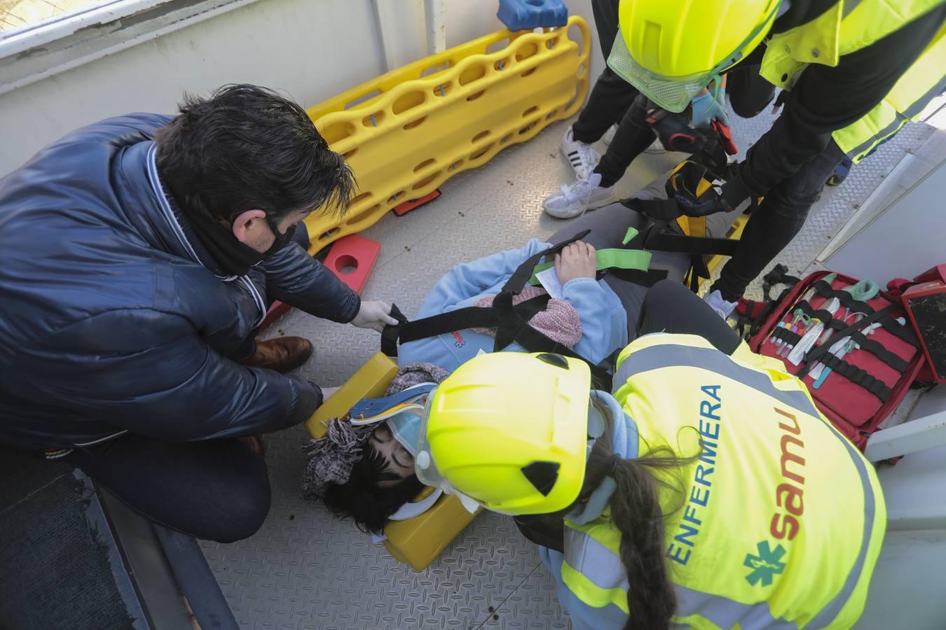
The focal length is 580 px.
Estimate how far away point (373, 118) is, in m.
1.696
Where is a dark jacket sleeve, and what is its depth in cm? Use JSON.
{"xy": [158, 380], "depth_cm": 96.9}
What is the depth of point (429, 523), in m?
1.242
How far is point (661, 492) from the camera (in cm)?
79.6
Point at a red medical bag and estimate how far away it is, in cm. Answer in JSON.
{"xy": [861, 365], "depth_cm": 139.7}
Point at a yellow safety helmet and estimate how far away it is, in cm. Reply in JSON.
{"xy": [509, 432], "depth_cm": 78.8}
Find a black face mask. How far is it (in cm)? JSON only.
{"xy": [232, 246], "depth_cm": 97.7}
